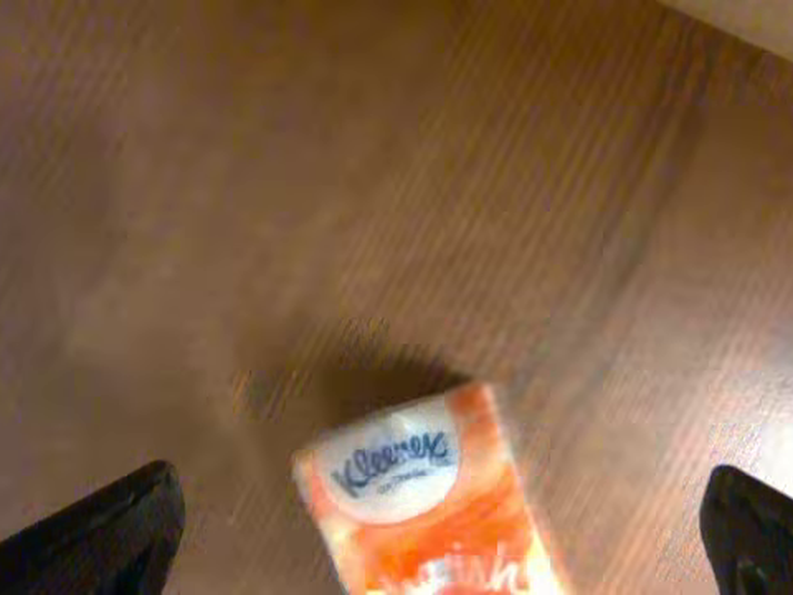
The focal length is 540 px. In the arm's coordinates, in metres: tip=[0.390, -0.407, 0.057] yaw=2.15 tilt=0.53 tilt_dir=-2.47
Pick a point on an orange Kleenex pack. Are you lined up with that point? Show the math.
Orange Kleenex pack: at (420, 495)
Spot straight below the gripper: (452, 436)
Offset right in the image ≈ -0.010 m
Offset up in the image ≈ -0.016 m
Image right, in the arm's axes = (cos(yaw), sin(yaw)) = (cos(2.15), sin(2.15)) = (-0.547, 0.837)
Image up, in the arm's axes = (-sin(yaw), cos(yaw)) = (-0.837, -0.547)
Move = offset right × image right + offset up × image up = -0.010 × (-0.547, 0.837) + (-0.016) × (-0.837, -0.547) = (0.019, 0.000) m
Goal = tip + move = (0.390, -0.407) + (0.019, 0.000) = (0.409, -0.407) m
Distance to move = √(0.019² + 0.000²) = 0.019 m
Lined up (within 0.02 m)? 0.019 < 0.02, so yes
